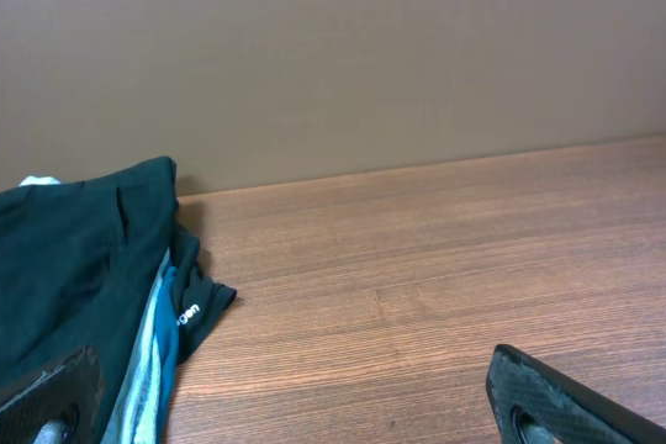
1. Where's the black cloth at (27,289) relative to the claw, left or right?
Left
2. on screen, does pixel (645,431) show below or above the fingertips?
Below
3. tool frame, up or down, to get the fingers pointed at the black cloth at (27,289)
Down
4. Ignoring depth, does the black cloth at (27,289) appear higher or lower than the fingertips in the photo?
Higher
